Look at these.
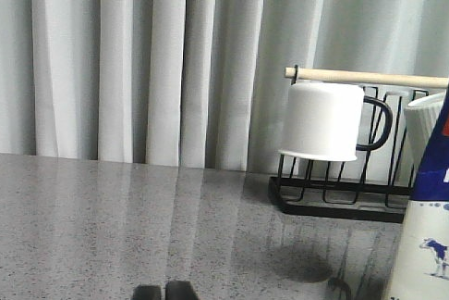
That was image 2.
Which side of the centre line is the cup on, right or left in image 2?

right

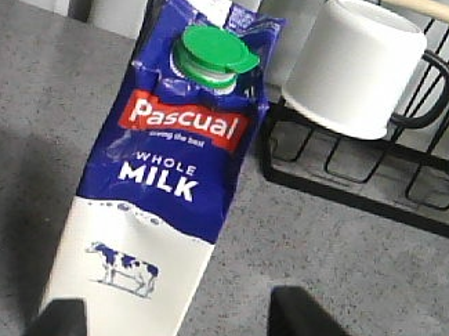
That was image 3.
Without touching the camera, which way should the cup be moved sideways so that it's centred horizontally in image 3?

left

